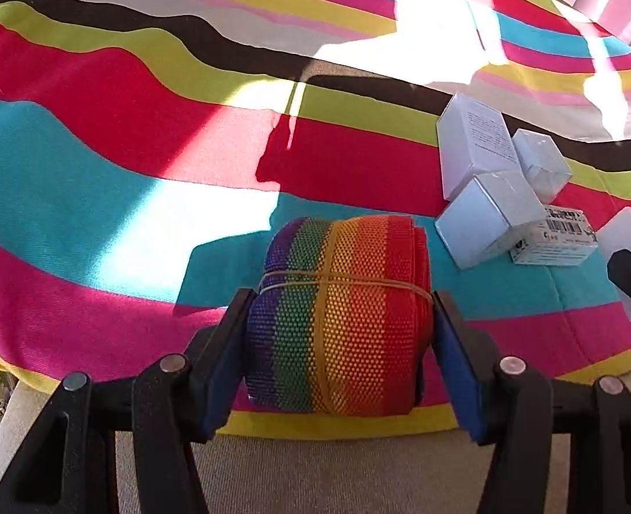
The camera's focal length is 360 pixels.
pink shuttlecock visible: no
barcode label (x, y): (556, 234)
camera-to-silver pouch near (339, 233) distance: not in this picture
striped tablecloth (x, y): (50, 165)
real distance the spot at pixel (198, 81) to the spot at pixel (555, 400): 24 cm
